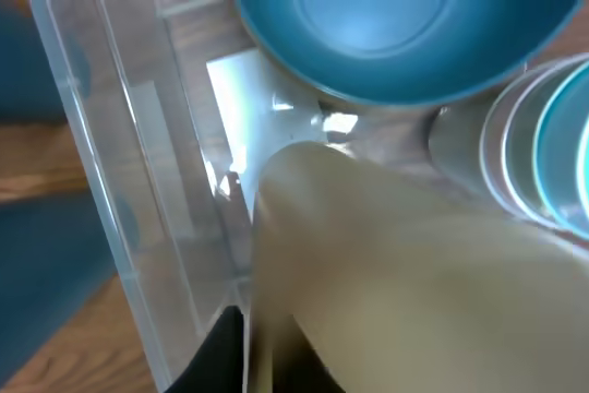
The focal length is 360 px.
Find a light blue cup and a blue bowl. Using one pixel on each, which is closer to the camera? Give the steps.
Light blue cup: pixel (569, 143), depth ≈ 12.1 cm
Blue bowl: pixel (385, 52), depth ≈ 22.3 cm
Depths: 12.1 < 22.3
Closer: light blue cup
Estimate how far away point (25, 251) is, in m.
0.164
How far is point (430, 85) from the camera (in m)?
0.189
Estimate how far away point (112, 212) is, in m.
0.151
